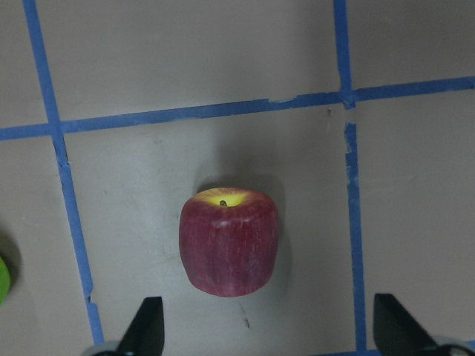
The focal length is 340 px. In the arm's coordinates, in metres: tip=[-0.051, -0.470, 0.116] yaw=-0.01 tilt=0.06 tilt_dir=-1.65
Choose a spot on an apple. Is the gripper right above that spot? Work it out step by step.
Apple: pixel (228, 239)
Going straight down, the gripper lands at: (259, 245)
Offset right in the picture ≈ -0.020 m
Offset up in the picture ≈ 0.007 m
Picture right, in the arm's axes = (cos(yaw), sin(yaw)) = (cos(-0.01), sin(-0.01)) = (1.000, -0.010)
Picture up, in the arm's axes = (-sin(yaw), cos(yaw)) = (0.010, 1.000)
Move = offset right × picture right + offset up × picture up = -0.020 × (1.000, -0.010) + 0.007 × (0.010, 1.000) = (-0.020, 0.007) m
Goal = tip + move = (-0.051, -0.470) + (-0.020, 0.007) = (-0.071, -0.463) m
Length of the move = √((-0.020)² + 0.007²) = 0.021 m
Lined up (within 0.02 m)? 0.021 ≥ 0.02, so no
